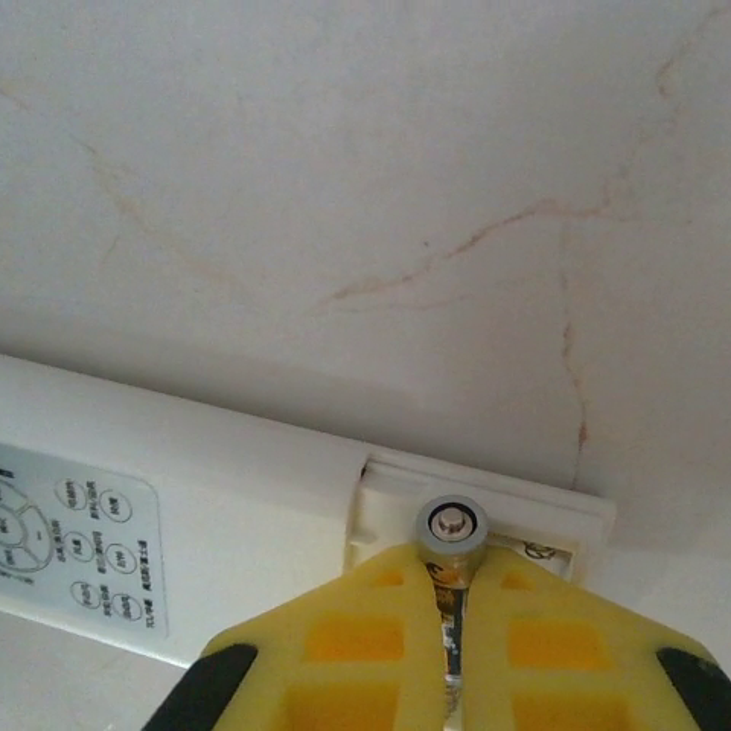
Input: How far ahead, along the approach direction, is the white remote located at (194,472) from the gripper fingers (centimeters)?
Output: 0.6 centimeters
